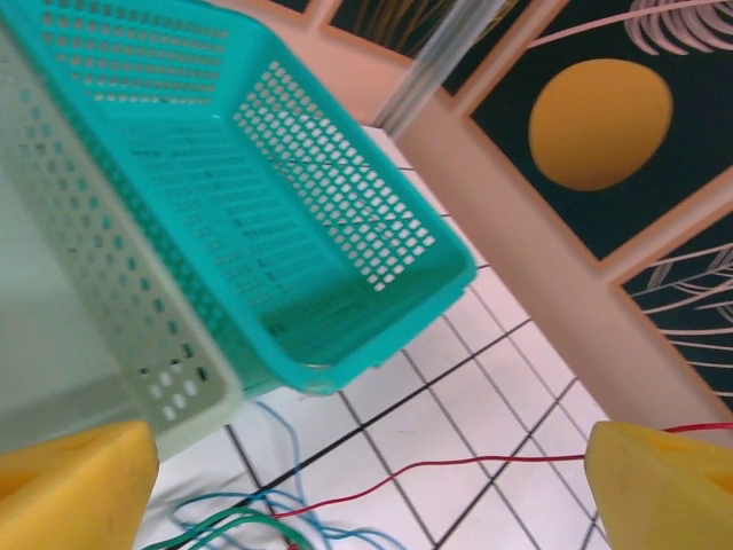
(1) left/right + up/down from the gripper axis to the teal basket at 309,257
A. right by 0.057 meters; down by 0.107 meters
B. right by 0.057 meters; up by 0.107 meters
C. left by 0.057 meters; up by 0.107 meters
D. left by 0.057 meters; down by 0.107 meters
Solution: D. left by 0.057 meters; down by 0.107 meters
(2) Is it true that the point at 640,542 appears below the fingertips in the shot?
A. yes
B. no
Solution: A. yes
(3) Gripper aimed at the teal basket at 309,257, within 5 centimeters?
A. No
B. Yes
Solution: A. No
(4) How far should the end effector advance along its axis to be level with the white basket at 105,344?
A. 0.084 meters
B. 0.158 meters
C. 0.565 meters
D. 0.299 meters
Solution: B. 0.158 meters
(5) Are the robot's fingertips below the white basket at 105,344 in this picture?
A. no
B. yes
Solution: B. yes
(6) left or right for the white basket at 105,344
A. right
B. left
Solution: B. left
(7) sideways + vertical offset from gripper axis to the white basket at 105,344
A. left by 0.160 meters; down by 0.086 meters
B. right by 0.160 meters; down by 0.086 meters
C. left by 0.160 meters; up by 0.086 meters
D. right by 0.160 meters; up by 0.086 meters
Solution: A. left by 0.160 meters; down by 0.086 meters
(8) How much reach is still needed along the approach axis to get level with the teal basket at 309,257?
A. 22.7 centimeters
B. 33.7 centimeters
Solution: B. 33.7 centimeters
